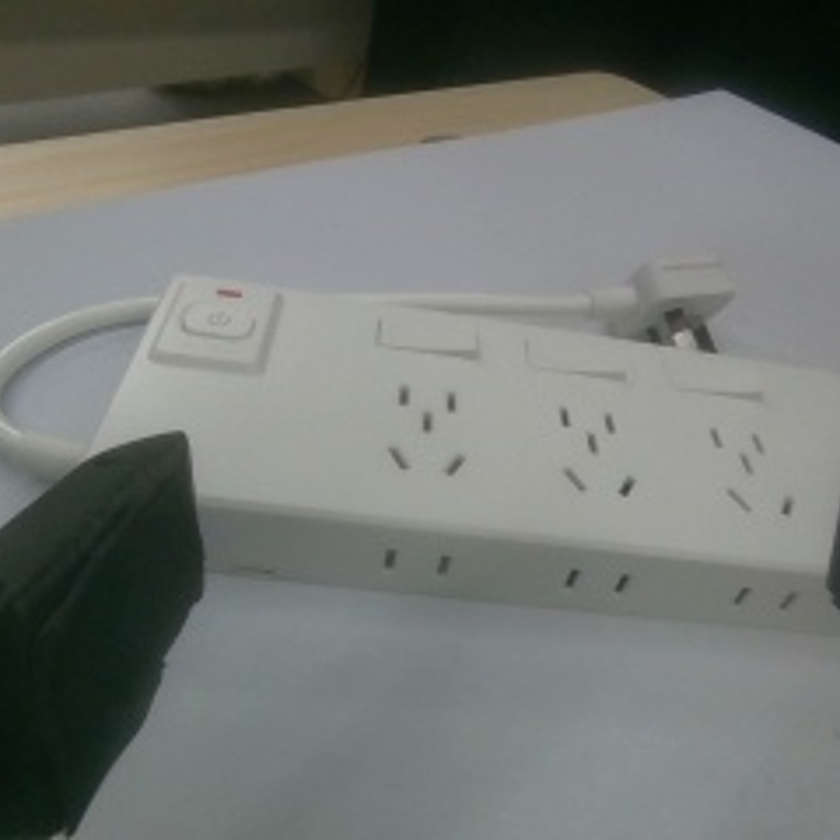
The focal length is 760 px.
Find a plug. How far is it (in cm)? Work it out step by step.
Position in the image: (656, 309)
Edges: (611, 287), (722, 306)
Apparent size = √((722 − 611)² + (306 − 287)²) = 113 px
Real size ≈ 4.1 cm
Distance = focal length × real size / apparent size = 760 × 4.1 / 113 = 27.6 cm
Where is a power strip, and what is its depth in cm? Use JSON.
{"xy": [453, 456], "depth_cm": 18.7}
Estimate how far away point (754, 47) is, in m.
0.896
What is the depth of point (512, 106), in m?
0.516
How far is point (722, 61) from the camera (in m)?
0.937
